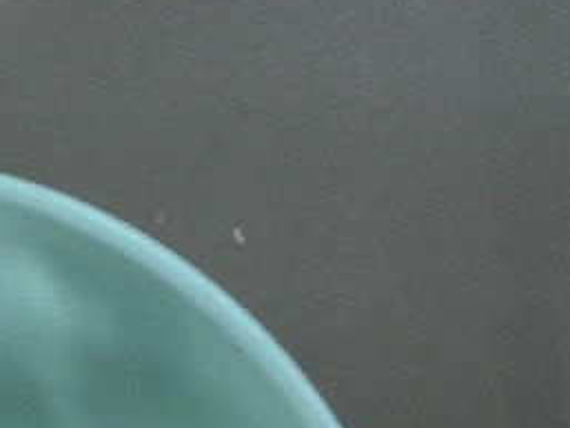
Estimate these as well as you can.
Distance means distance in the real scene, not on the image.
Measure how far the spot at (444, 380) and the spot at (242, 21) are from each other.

70 mm

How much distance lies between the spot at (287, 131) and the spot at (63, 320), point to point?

48 mm

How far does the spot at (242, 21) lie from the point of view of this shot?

175 mm

